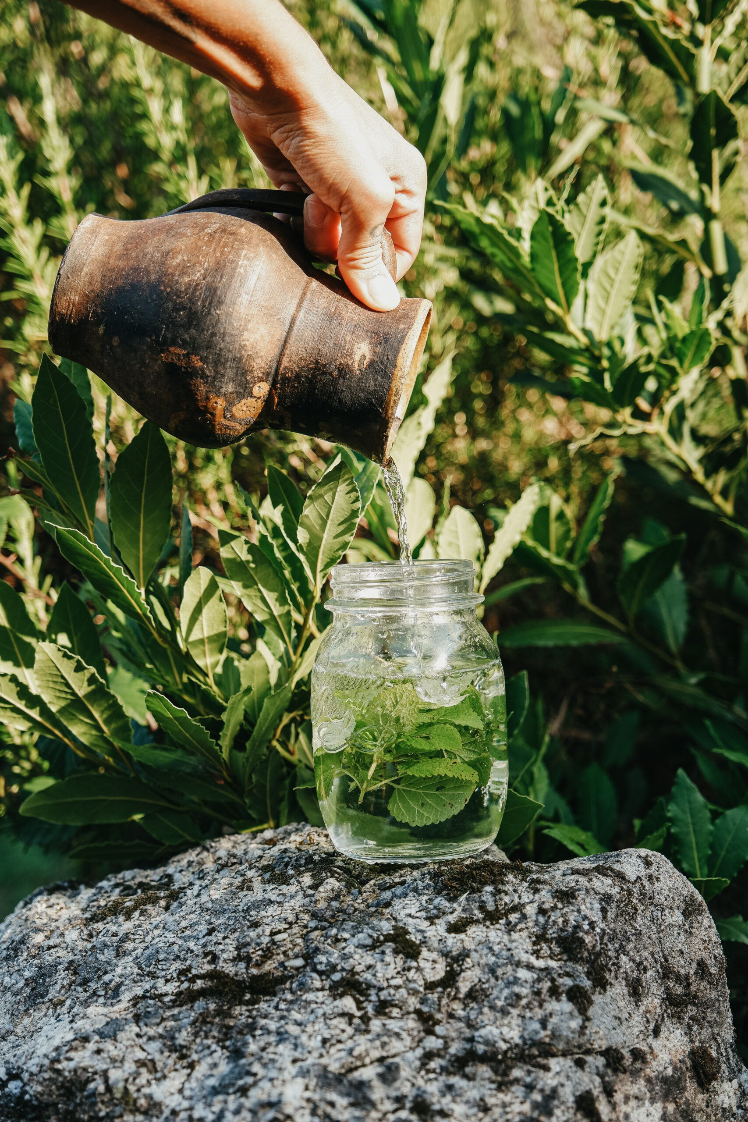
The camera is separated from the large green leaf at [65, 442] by 42 cm.
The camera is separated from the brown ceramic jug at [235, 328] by 36 cm.
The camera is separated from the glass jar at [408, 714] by 38 cm.
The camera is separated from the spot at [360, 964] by 33 cm.
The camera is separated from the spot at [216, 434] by 38 cm.
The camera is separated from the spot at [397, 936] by 34 cm.
